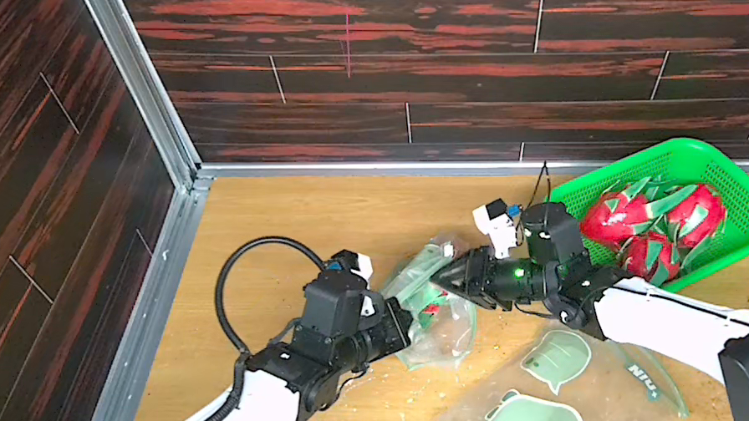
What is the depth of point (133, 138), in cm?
108.9
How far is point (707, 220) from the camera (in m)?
1.05
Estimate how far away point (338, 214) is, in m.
1.16
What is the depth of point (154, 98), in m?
1.09
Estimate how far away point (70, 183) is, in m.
0.90
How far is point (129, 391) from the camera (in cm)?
95.7
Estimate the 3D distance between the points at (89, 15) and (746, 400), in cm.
104.0
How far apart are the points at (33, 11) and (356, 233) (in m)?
0.58
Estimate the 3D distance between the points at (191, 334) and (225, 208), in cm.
27.8
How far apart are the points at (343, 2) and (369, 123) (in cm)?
26.7
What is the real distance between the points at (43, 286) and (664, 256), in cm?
90.6
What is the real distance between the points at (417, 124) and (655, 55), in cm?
44.7
